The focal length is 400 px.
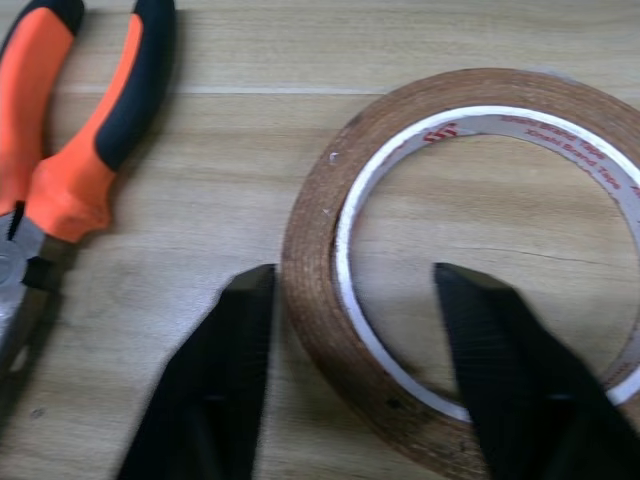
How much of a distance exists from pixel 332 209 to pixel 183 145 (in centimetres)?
5.7

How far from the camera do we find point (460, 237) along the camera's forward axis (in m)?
0.112

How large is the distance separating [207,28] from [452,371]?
5.54 inches

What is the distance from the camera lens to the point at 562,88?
11.3 centimetres

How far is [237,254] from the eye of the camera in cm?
11.6

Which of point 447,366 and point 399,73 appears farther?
point 399,73

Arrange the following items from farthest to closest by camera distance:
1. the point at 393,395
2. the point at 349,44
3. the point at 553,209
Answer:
the point at 349,44
the point at 553,209
the point at 393,395

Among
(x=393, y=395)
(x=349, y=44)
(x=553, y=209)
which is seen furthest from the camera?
(x=349, y=44)

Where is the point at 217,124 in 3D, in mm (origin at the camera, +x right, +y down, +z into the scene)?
(-32, -38, 131)

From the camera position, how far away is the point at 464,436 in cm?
8.7

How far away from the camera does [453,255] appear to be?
11.0cm

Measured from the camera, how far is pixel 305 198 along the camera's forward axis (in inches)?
4.32

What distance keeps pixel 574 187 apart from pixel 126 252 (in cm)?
13.4

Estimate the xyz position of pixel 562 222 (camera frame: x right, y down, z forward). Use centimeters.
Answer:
(7.0, -0.5, 11.0)

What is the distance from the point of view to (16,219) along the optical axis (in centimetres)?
11.1

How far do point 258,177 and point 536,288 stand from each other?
86 millimetres

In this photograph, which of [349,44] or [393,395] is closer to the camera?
[393,395]

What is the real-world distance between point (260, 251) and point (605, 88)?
11.7cm

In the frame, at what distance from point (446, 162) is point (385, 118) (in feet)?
0.075

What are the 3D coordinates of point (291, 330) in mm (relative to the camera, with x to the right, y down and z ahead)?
(-6, 25, 107)

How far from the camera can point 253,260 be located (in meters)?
0.115

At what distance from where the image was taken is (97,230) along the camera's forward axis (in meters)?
0.121

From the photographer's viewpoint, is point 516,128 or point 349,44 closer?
point 516,128
